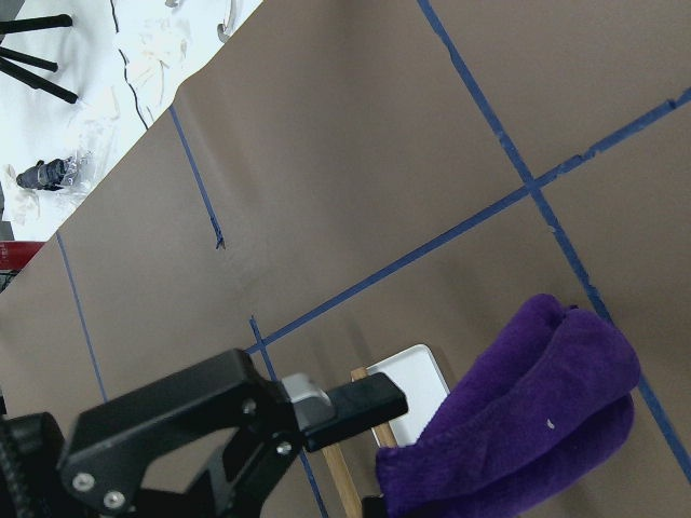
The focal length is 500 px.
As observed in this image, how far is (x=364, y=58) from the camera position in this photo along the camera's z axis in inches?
22.78

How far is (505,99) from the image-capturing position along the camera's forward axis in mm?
489

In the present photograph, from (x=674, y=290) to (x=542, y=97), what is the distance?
0.207 metres

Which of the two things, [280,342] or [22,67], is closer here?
[280,342]

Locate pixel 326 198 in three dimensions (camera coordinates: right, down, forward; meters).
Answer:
(-0.025, -0.073, 0.614)

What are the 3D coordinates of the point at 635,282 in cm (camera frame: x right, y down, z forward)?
(24.9, 2.1, 43.0)

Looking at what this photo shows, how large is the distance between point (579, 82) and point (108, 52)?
0.961m

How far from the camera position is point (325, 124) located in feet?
2.011

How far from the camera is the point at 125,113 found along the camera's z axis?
100.8cm

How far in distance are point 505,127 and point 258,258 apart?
1.182ft

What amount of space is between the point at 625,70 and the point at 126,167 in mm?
745

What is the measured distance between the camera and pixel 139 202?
2.724ft

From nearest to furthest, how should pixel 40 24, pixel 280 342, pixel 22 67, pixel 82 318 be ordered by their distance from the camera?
pixel 280 342, pixel 82 318, pixel 40 24, pixel 22 67

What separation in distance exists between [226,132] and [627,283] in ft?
1.770

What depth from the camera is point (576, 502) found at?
45.9 centimetres

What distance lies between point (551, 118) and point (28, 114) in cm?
128.7

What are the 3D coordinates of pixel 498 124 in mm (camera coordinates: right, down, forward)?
(150, -131, 494)

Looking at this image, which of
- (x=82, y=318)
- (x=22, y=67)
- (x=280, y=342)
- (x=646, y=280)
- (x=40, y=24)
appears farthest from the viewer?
(x=22, y=67)

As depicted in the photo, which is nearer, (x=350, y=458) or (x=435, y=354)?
(x=435, y=354)

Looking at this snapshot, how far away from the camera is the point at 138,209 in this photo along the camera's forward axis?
2.731 feet

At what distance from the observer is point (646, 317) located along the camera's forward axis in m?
0.426

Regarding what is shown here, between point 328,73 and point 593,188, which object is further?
point 328,73

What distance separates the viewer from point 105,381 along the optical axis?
900mm
